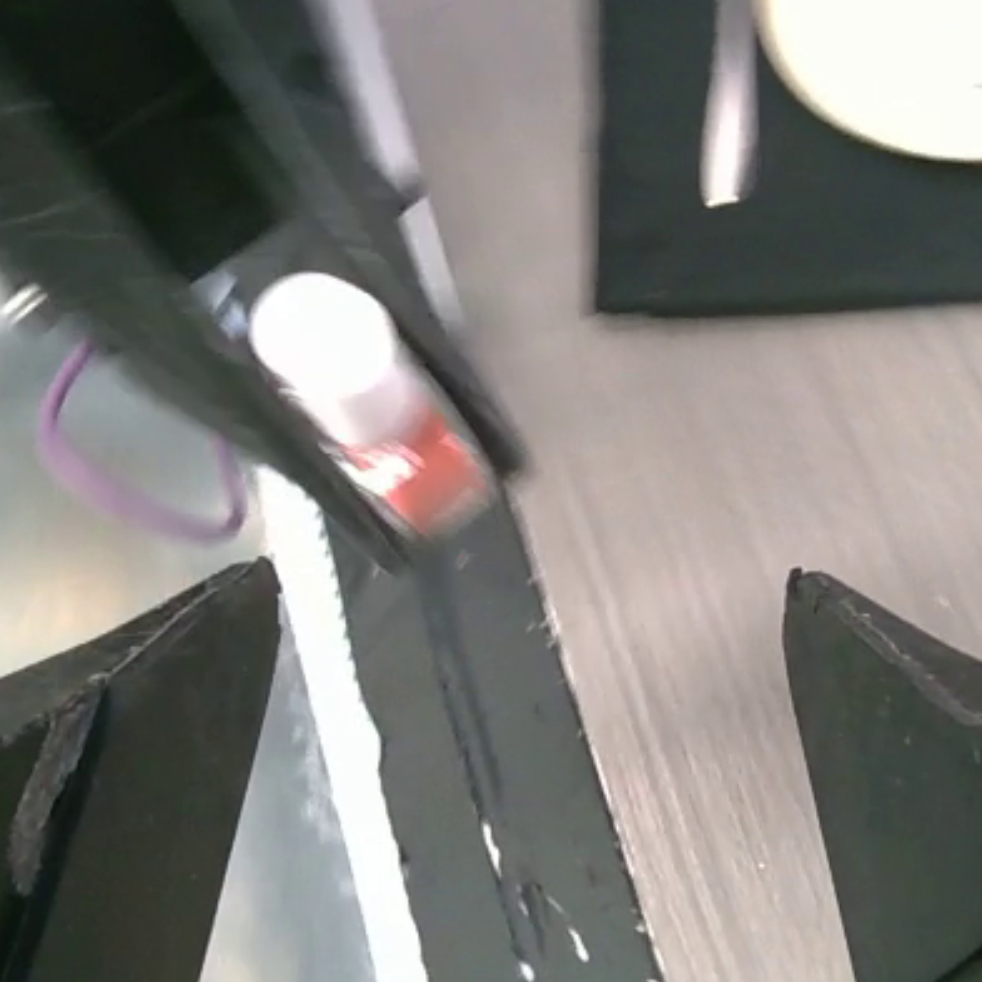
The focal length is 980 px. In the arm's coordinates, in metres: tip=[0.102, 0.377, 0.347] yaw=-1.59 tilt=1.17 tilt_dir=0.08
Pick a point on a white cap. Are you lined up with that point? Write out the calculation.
White cap: at (329, 341)
Spot straight below the gripper: (692, 705)
Offset right in the image ≈ -0.024 m
Offset up in the image ≈ 0.034 m
Image right, in the arm's axes = (cos(yaw), sin(yaw)) = (cos(-1.59), sin(-1.59)) = (-0.019, -1.000)
Image up, in the arm's axes = (-sin(yaw), cos(yaw)) = (1.000, -0.019)
Move = offset right × image right + offset up × image up = -0.024 × (-0.019, -1.000) + 0.034 × (1.000, -0.019) = (0.034, 0.023) m
Target = tip + move = (0.102, 0.377) + (0.034, 0.023) = (0.136, 0.400) m
Distance to move = √(0.034² + 0.023²) = 0.041 m
Lined up (within 0.02 m)? 0.041 ≥ 0.02, so no
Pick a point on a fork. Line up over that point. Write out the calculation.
Fork: at (730, 159)
Spot straight below the gripper: (692, 705)
Offset right in the image ≈ 0.031 m
Offset up in the image ≈ 0.272 m
Image right, in the arm's axes = (cos(yaw), sin(yaw)) = (cos(-1.59), sin(-1.59)) = (-0.019, -1.000)
Image up, in the arm's axes = (-sin(yaw), cos(yaw)) = (1.000, -0.019)
Move = offset right × image right + offset up × image up = 0.031 × (-0.019, -1.000) + 0.272 × (1.000, -0.019) = (0.271, -0.036) m
Target = tip + move = (0.102, 0.377) + (0.271, -0.036) = (0.373, 0.341) m
Distance to move = √(0.271² + (-0.036)²) = 0.273 m
Lined up before moving (within 0.02 m)? 0.273 ≥ 0.02, so no
